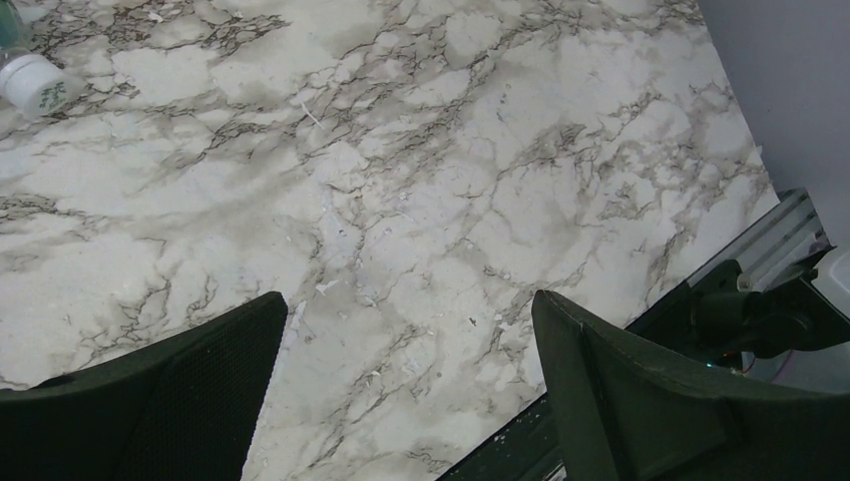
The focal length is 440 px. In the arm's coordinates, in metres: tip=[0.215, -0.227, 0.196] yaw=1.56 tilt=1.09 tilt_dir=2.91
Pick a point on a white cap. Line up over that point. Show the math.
White cap: pixel (36, 85)
Where the gripper would land: (313, 310)
Error right in the picture ~ -0.159 m
Error up in the picture ~ 0.116 m
Picture right, in the arm's axes = (cos(yaw), sin(yaw)) = (cos(1.56), sin(1.56)) = (0.011, 1.000)
Picture up, in the arm's axes = (-sin(yaw), cos(yaw)) = (-1.000, 0.011)
Move = error right * picture right + error up * picture up = -0.159 * (0.011, 1.000) + 0.116 * (-1.000, 0.011) = (-0.118, -0.158) m
Goal = tip + move = (0.215, -0.227) + (-0.118, -0.158) = (0.097, -0.385) m
Distance to move = sqrt((-0.118)**2 + (-0.158)**2) = 0.197 m
Lined up before the move (within 0.02 m)? 0.197 >= 0.02, so no
